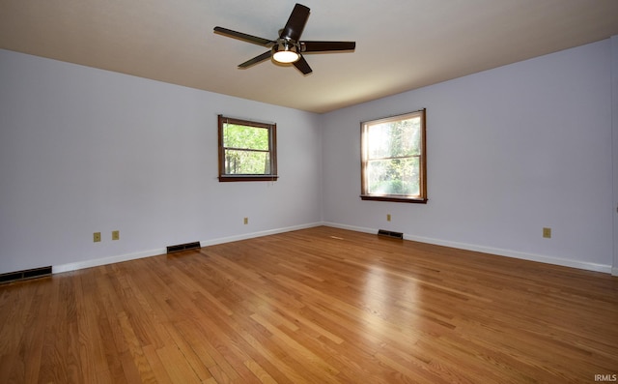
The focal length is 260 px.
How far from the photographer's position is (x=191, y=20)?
2.38 metres

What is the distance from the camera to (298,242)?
14.7 feet

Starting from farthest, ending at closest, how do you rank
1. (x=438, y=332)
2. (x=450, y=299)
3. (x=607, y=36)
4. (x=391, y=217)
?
(x=391, y=217), (x=607, y=36), (x=450, y=299), (x=438, y=332)

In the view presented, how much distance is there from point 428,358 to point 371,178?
3.83 metres

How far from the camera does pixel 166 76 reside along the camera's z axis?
3.68 m

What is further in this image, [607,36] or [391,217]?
[391,217]

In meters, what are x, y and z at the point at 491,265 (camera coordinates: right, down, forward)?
(2.16, 0.87, 3.14)

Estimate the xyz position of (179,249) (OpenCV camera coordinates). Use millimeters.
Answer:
(-1966, 862, 4000)

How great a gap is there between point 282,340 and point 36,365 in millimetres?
1423

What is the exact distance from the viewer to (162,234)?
3885mm

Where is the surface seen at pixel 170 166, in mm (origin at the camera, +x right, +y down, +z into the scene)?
(-2077, -376, 3961)

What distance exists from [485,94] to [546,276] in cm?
239

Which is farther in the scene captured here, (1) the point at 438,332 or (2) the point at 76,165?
(2) the point at 76,165

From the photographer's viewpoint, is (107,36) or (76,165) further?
(76,165)

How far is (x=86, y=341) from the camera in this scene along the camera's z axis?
5.74ft

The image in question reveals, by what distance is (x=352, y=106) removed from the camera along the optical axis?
5363 millimetres

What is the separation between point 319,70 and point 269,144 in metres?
2.04

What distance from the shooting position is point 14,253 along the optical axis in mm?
2908

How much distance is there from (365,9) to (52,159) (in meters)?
3.78

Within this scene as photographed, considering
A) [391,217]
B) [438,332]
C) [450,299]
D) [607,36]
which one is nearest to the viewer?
[438,332]

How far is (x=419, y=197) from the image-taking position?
4371 millimetres

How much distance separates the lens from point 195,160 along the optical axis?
421 centimetres

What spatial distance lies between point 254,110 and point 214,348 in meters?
4.10
